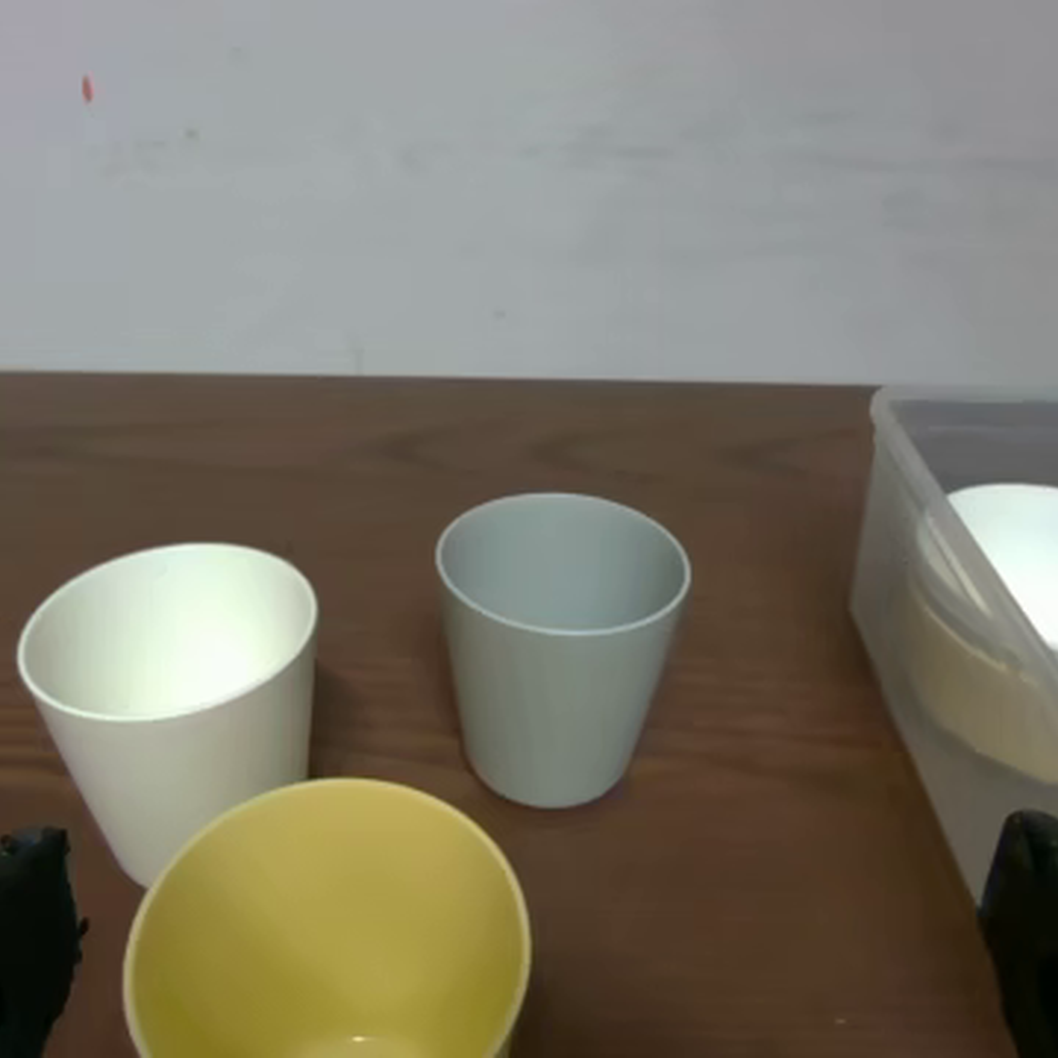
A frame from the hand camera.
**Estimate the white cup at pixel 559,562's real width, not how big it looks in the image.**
Probably around 6.3 centimeters.

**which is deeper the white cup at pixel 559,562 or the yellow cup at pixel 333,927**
The white cup is deeper.

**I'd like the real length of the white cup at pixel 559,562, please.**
It measures roughly 10.1 centimeters.

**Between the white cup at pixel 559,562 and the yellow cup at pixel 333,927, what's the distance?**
Approximately 14.3 centimeters.

